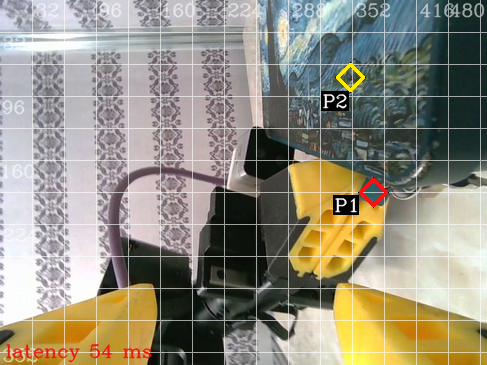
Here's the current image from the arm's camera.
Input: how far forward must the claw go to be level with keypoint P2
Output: 3 centimetres
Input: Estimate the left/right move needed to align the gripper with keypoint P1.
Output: 6 centimetres to the right
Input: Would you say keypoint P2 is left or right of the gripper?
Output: right
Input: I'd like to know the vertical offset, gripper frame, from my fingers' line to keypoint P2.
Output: 6 centimetres up
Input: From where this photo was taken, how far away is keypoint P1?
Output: 14 centimetres
